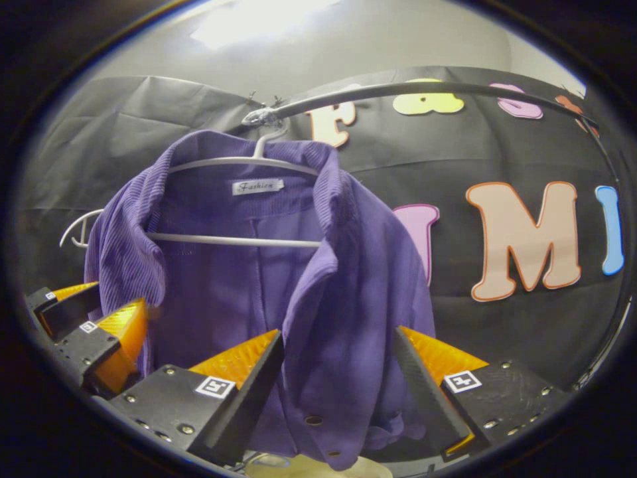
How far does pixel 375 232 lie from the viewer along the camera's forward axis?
213 mm

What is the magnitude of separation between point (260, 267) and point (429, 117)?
0.66 m

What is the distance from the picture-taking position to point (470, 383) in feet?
0.16

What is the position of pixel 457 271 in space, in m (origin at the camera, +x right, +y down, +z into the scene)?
(0.301, 0.079, 0.385)

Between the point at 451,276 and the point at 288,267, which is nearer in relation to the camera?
the point at 288,267

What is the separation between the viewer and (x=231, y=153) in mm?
213

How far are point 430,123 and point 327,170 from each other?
1.761 ft

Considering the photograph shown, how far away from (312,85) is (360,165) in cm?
71.0

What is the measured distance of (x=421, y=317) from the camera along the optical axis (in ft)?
0.68

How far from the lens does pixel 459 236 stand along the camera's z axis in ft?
1.28

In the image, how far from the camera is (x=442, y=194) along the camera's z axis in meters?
0.42

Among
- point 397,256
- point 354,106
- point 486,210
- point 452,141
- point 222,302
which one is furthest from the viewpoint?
point 354,106

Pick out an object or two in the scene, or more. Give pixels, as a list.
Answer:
- shirt (334, 285)
- rail (413, 89)

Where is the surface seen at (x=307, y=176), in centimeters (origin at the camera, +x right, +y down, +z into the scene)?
(-1.3, -7.7, 22.0)

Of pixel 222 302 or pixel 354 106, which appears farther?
pixel 354 106

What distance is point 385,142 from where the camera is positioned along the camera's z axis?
53.9cm

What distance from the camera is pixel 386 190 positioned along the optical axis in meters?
0.51

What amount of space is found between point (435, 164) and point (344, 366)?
0.52m
